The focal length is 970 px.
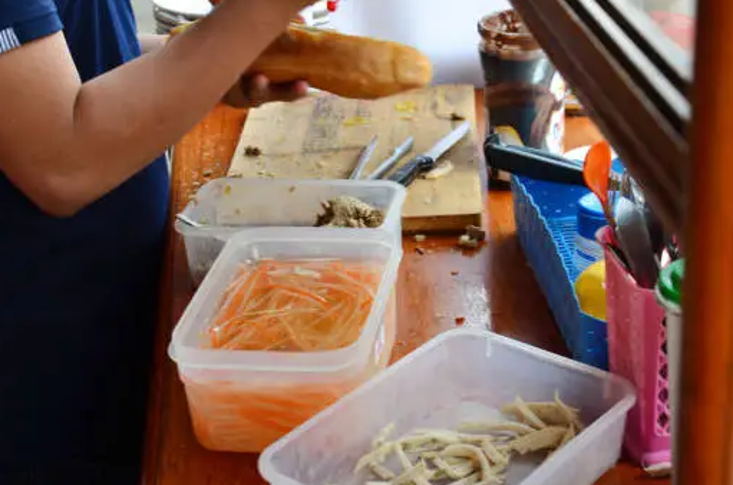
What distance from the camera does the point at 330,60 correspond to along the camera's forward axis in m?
1.12

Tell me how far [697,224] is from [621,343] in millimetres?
545

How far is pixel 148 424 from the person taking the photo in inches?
41.1

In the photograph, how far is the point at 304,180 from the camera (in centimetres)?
127

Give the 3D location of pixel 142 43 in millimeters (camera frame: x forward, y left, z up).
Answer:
(1538, 353, 313)

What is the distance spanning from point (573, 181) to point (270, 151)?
0.56 metres

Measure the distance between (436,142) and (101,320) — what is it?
564 mm

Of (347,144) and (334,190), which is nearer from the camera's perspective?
(334,190)

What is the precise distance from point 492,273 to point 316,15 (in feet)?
2.68

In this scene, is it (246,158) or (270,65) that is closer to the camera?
(270,65)

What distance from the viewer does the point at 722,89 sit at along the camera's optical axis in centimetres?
31

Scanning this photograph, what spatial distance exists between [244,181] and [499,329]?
41cm

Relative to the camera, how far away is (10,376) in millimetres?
1253

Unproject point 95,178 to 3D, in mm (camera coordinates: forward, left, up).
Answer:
(1011, 281, 66)

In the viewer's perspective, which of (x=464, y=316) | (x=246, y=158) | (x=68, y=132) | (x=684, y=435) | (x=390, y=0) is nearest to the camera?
(x=684, y=435)

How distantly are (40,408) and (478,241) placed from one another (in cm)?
62

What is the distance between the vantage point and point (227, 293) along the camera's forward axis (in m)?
1.06

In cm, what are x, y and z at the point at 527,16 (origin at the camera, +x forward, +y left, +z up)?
(77, -13, 18)

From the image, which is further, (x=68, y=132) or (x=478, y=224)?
(x=478, y=224)

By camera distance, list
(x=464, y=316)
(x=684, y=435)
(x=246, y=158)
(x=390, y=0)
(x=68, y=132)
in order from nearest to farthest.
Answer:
1. (x=684, y=435)
2. (x=68, y=132)
3. (x=464, y=316)
4. (x=246, y=158)
5. (x=390, y=0)

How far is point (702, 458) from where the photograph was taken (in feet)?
1.18

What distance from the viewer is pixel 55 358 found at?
1.26 meters

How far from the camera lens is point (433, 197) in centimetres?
134
